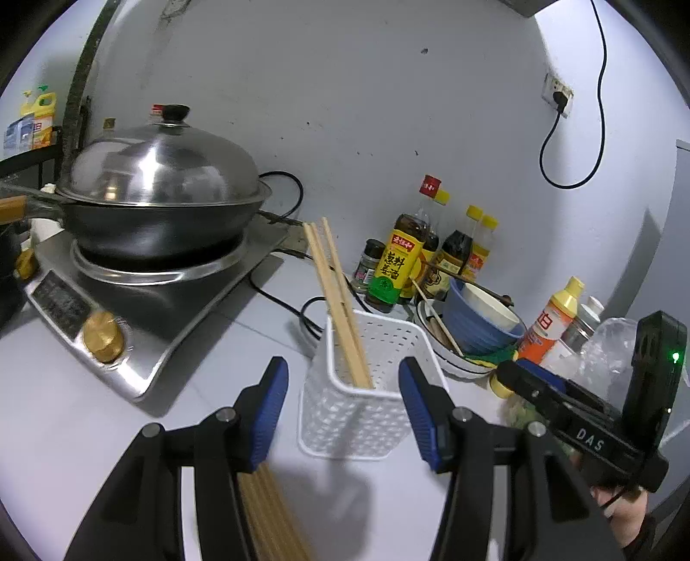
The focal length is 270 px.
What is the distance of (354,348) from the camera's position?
0.228 meters

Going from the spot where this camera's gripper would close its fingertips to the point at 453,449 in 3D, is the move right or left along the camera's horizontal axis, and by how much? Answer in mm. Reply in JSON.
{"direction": "right", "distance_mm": 34}

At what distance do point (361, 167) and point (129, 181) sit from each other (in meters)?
0.430

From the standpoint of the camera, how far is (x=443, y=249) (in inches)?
19.55

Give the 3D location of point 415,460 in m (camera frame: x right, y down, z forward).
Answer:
(0.083, 0.186, 0.247)

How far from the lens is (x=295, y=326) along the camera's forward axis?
1.257ft

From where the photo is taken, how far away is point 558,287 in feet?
1.837

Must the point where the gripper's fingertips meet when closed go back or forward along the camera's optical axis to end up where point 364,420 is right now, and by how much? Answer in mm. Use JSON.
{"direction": "forward", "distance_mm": 61}

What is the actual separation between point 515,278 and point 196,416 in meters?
0.702

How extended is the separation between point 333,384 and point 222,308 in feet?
0.844

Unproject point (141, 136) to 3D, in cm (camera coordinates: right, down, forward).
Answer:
(-21.9, -17.3, 18.7)

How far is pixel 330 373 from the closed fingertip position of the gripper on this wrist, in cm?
5.0

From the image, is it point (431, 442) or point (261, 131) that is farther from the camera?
point (261, 131)

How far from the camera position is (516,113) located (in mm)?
382

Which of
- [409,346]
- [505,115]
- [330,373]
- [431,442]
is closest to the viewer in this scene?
[431,442]

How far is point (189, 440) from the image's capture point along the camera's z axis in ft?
0.217

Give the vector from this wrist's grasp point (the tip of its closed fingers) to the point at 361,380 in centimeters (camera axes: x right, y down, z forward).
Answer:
(1.8, 4.2, 9.9)

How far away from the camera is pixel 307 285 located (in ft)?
1.620

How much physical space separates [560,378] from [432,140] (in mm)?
480

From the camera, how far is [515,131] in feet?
1.323

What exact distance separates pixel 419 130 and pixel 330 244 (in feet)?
1.277

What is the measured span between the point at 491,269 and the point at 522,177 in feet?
0.779

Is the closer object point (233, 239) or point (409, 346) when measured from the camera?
point (409, 346)

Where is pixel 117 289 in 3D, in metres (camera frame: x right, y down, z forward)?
(-0.235, -0.006, 0.205)

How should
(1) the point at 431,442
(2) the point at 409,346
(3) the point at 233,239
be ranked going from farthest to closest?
1. (3) the point at 233,239
2. (2) the point at 409,346
3. (1) the point at 431,442

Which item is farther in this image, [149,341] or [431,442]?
[149,341]

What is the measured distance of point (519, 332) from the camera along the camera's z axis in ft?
1.218
